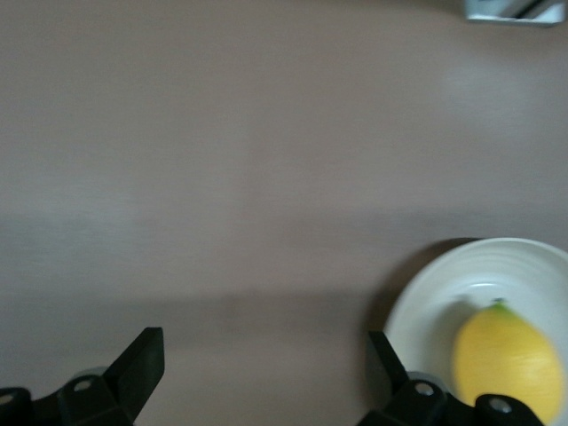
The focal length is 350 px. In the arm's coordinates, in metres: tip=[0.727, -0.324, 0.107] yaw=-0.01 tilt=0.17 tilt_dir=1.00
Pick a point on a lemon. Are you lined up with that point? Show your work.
Lemon: pixel (503, 357)
Spot straight below the gripper: (262, 302)
Gap right in the picture ≈ 0.165 m
Gap up in the picture ≈ -0.034 m
Picture right, in the arm's axes = (cos(yaw), sin(yaw)) = (cos(-0.01), sin(-0.01)) = (1.000, -0.010)
Picture up, in the arm's axes = (-sin(yaw), cos(yaw)) = (0.010, 1.000)
Move = gap right · picture right + gap up · picture up = 0.165 · (1.000, -0.010) + (-0.034) · (0.010, 1.000) = (0.165, -0.036) m
Goal = tip + move = (0.727, -0.324) + (0.165, -0.036) = (0.892, -0.360) m
Length of the move = √(0.165² + (-0.036)²) = 0.169 m
Lined up (within 0.02 m)? 0.169 ≥ 0.02, so no
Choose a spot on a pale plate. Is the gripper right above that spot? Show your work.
Pale plate: pixel (516, 270)
Spot straight below the gripper: (262, 302)
Gap right in the picture ≈ 0.205 m
Gap up in the picture ≈ 0.020 m
Picture right, in the arm's axes = (cos(yaw), sin(yaw)) = (cos(-0.01), sin(-0.01)) = (1.000, -0.010)
Picture up, in the arm's axes = (-sin(yaw), cos(yaw)) = (0.010, 1.000)
Move = gap right · picture right + gap up · picture up = 0.205 · (1.000, -0.010) + 0.020 · (0.010, 1.000) = (0.205, 0.018) m
Goal = tip + move = (0.727, -0.324) + (0.205, 0.018) = (0.932, -0.306) m
Length of the move = √(0.205² + 0.018²) = 0.206 m
Lined up (within 0.02 m)? 0.206 ≥ 0.02, so no
